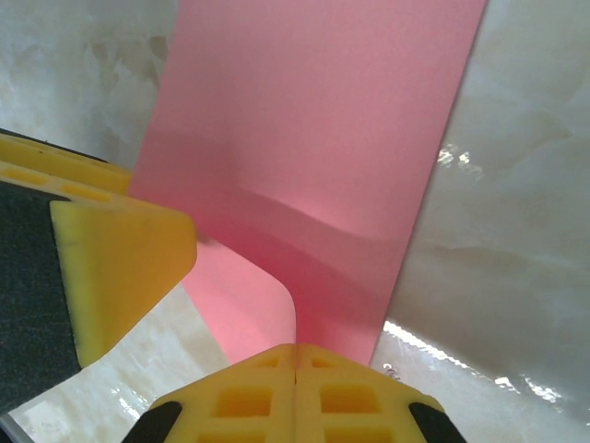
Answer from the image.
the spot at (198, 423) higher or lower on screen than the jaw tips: Lower.
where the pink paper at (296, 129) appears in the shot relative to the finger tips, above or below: Above.
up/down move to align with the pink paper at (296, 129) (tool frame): Up: 51 millimetres.
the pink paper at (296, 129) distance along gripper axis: 42 millimetres.
